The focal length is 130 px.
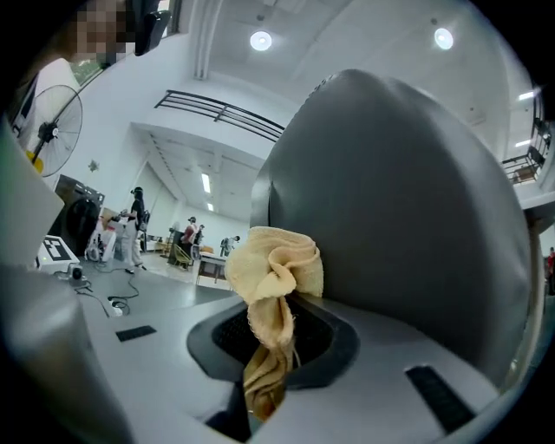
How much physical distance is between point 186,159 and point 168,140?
783mm

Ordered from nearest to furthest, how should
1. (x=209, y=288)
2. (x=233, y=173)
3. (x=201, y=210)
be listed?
(x=209, y=288) < (x=233, y=173) < (x=201, y=210)

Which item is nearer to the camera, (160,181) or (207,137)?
(207,137)

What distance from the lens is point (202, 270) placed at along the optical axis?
1.932 meters

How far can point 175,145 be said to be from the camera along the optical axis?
240.9cm

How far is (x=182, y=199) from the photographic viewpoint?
5.490m

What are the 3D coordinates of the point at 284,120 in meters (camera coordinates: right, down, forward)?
(0.195, -2.939, 3.112)

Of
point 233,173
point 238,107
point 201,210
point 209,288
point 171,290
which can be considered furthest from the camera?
point 201,210

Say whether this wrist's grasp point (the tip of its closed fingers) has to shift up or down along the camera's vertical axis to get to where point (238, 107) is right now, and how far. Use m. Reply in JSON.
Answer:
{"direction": "up", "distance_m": 2.842}

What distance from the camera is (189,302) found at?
41.55 inches

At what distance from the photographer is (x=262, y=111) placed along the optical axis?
284.6 cm

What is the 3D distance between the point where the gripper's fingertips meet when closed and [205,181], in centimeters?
412.3

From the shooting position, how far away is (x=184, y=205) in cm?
554.6

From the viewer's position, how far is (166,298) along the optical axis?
3.095 feet

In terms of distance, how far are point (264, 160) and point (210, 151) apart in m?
1.393

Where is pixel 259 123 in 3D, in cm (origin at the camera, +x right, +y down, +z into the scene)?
(-42.8, -240.2, 261.9)

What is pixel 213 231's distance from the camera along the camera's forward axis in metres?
6.102

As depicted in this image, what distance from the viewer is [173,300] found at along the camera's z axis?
38.29 inches

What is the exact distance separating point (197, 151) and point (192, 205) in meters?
3.919

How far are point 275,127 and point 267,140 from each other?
511 millimetres

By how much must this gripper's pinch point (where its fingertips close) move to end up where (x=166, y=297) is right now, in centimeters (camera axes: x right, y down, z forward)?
(-108.6, 66.2, 85.6)

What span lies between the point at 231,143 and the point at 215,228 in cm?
491.7

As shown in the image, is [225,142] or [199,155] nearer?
[225,142]

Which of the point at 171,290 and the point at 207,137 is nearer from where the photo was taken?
the point at 171,290

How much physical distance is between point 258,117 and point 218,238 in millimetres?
5410

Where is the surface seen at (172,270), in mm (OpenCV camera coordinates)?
(-2802, 1185, 2823)
